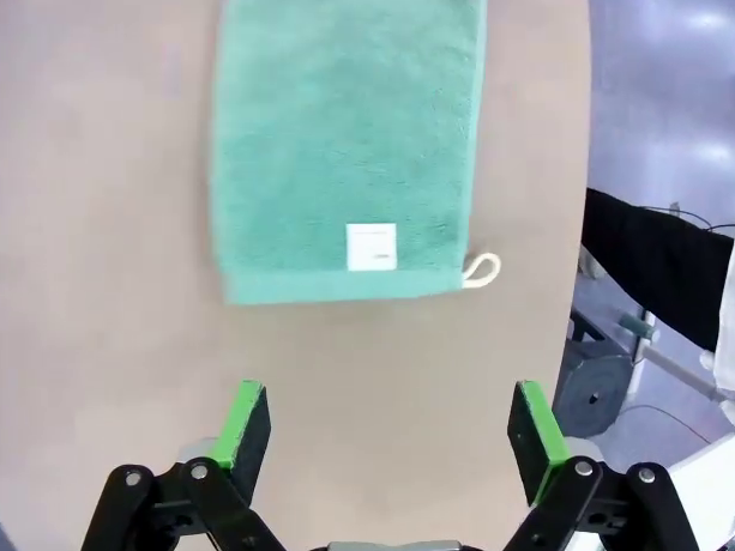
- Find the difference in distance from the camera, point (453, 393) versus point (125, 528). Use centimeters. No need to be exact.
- 28cm.
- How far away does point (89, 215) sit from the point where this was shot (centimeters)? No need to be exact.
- 25cm.
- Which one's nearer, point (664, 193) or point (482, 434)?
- Point (482, 434).
